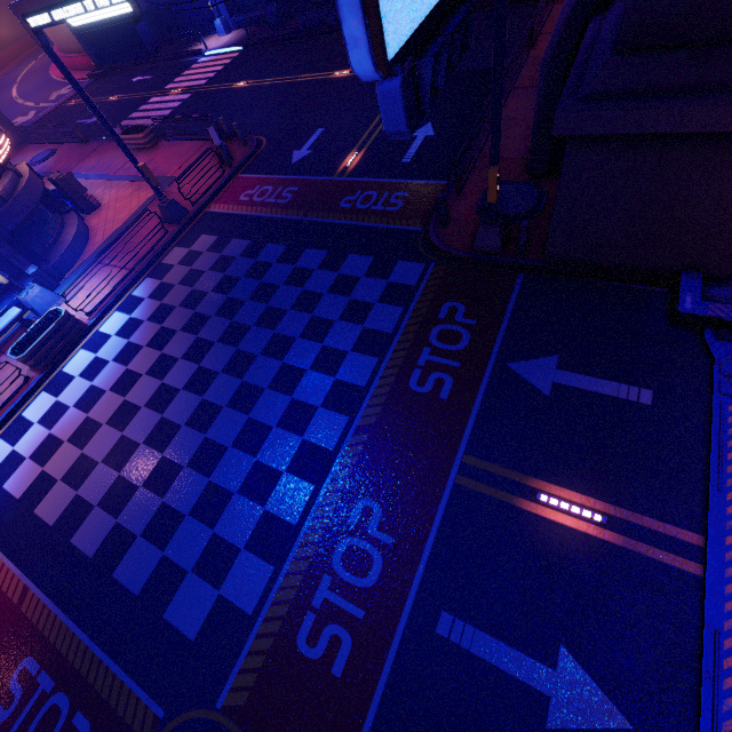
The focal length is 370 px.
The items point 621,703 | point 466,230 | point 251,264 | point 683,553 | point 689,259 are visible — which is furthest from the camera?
point 251,264

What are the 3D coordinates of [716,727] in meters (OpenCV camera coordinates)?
(4.89, 5.05, 5.11)

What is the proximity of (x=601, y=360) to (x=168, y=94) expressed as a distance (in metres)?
34.3

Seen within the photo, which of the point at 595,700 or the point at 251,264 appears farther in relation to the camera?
the point at 251,264

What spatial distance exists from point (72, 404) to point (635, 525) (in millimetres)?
15471

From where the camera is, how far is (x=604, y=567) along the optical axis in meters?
6.40

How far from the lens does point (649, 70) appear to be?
247 inches

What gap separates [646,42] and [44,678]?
54.7ft

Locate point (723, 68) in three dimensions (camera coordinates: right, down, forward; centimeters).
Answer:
(573, -477, 586)

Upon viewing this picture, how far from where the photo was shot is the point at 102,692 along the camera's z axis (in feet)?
23.9

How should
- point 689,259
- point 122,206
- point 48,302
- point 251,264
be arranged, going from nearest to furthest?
1. point 689,259
2. point 251,264
3. point 48,302
4. point 122,206

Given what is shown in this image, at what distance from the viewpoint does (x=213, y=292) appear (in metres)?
13.3

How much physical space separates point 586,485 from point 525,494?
1.14 meters

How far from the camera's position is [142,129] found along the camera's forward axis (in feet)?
70.9

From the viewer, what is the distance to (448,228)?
11727mm

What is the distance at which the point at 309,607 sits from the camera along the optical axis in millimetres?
7180

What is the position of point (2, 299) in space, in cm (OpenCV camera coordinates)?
(-1473, -271, 1484)

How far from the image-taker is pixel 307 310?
38.0 feet

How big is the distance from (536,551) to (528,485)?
1.20m

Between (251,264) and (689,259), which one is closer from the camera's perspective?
(689,259)

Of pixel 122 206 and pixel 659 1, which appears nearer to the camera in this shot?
pixel 659 1

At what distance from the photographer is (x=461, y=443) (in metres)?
8.16

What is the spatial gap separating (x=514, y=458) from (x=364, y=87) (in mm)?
20733
